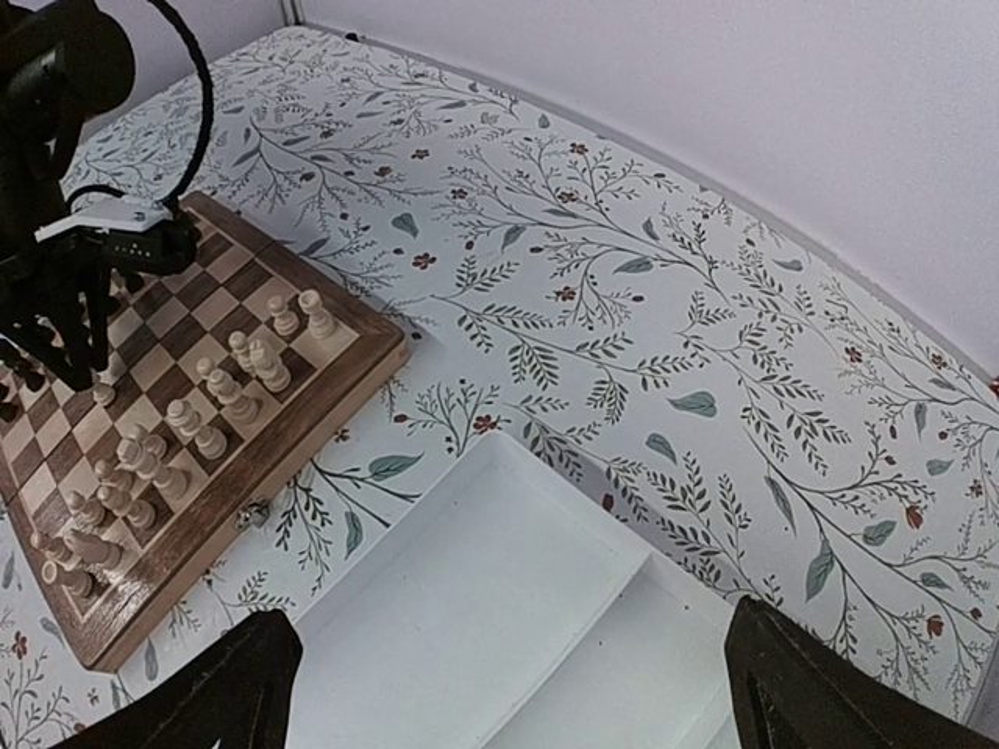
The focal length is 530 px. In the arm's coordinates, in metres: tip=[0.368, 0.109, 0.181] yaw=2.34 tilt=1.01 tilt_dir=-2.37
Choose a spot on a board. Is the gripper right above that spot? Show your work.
Board: at (178, 320)
Where the gripper would land: (509, 663)
Offset right in the picture: about -0.231 m
Offset up in the picture: about 0.206 m
Picture right, in the arm's axes = (cos(yaw), sin(yaw)) = (cos(2.34), sin(2.34)) = (-0.696, 0.718)
Picture up, in the arm's axes = (-sin(yaw), cos(yaw)) = (-0.718, -0.696)
Move = offset right * picture right + offset up * picture up = -0.231 * (-0.696, 0.718) + 0.206 * (-0.718, -0.696) = (0.013, -0.309) m
Goal = tip + move = (0.368, 0.109) + (0.013, -0.309) = (0.381, -0.200) m
Distance to move = sqrt(0.013^2 + (-0.309)^2) = 0.309 m
Lined up (within 0.02 m)? 0.309 >= 0.02, so no
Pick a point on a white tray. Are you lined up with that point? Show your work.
White tray: at (508, 620)
Where the gripper would land: (509, 663)
Offset right in the picture: about 0.000 m
Offset up in the picture: about 0.023 m
Picture right, in the arm's axes = (cos(yaw), sin(yaw)) = (cos(2.34), sin(2.34)) = (-0.696, 0.718)
Picture up, in the arm's axes = (-sin(yaw), cos(yaw)) = (-0.718, -0.696)
Move = offset right * picture right + offset up * picture up = 0.000 * (-0.696, 0.718) + 0.023 * (-0.718, -0.696) = (-0.017, -0.016) m
Goal = tip + move = (0.368, 0.109) + (-0.017, -0.016) = (0.351, 0.093) m
Distance to move = sqrt((-0.017)^2 + (-0.016)^2) = 0.023 m
Lined up (within 0.02 m)? 0.023 >= 0.02, so no
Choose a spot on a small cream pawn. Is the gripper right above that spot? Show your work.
Small cream pawn: at (320, 320)
Where the gripper would land: (509, 663)
Offset right in the picture: about -0.112 m
Offset up in the picture: about 0.191 m
Picture right, in the arm's axes = (cos(yaw), sin(yaw)) = (cos(2.34), sin(2.34)) = (-0.696, 0.718)
Picture up, in the arm's axes = (-sin(yaw), cos(yaw)) = (-0.718, -0.696)
Move = offset right * picture right + offset up * picture up = -0.112 * (-0.696, 0.718) + 0.191 * (-0.718, -0.696) = (-0.059, -0.213) m
Goal = tip + move = (0.368, 0.109) + (-0.059, -0.213) = (0.309, -0.104) m
Distance to move = sqrt((-0.059)^2 + (-0.213)^2) = 0.221 m
Lined up (within 0.02 m)? 0.221 >= 0.02, so no
